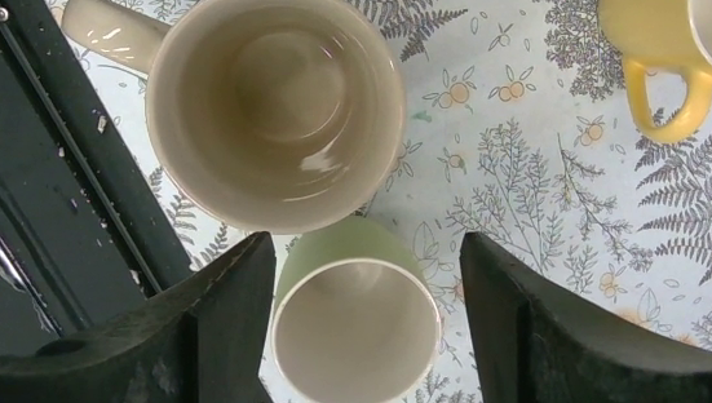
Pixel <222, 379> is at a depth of 0.102 m.
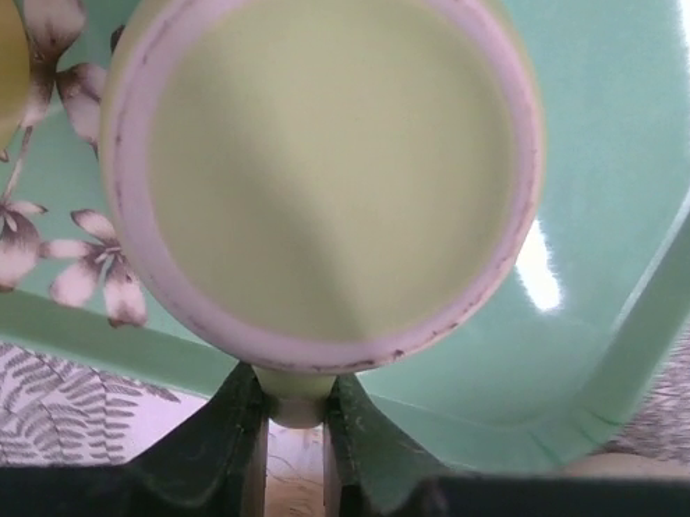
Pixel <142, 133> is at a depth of 0.085 m.
